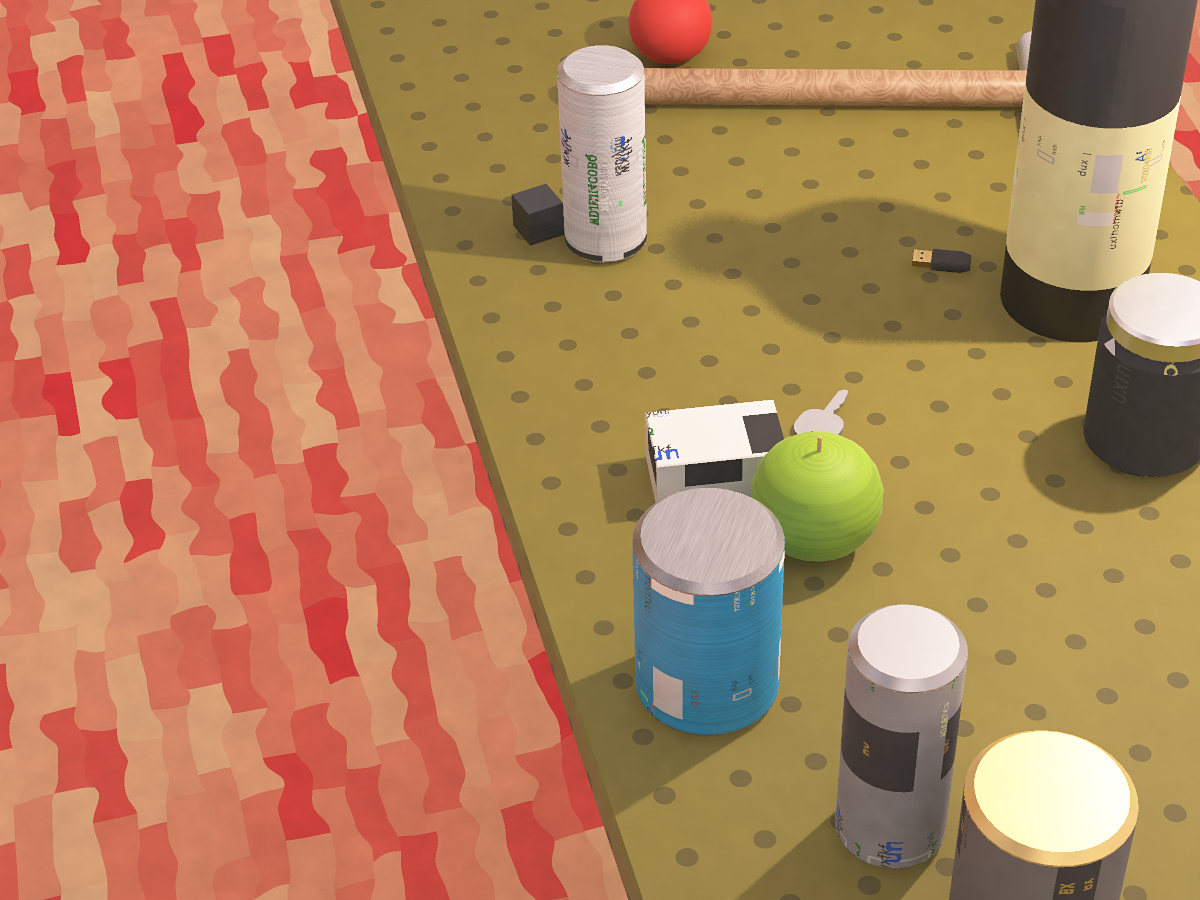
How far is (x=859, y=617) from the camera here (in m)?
1.17

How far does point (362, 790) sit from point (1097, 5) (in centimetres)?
122.5

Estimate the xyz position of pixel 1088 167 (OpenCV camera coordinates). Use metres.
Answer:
(0.279, -0.161, 1.253)

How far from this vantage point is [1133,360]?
1.20 m

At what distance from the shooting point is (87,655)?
90.12 inches

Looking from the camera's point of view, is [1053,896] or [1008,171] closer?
[1053,896]

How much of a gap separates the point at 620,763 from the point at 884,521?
0.23 metres

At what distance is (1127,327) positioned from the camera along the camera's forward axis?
118.9 centimetres

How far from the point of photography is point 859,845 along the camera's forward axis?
3.420 ft

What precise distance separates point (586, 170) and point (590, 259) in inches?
2.70

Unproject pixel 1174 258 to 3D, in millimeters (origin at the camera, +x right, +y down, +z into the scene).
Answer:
(365, -122, 1396)

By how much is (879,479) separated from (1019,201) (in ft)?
0.75

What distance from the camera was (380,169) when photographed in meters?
2.93

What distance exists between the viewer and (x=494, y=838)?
82.60 inches

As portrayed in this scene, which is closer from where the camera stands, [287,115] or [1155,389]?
[1155,389]

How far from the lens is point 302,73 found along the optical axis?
3.11 metres

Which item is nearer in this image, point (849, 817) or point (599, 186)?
point (849, 817)
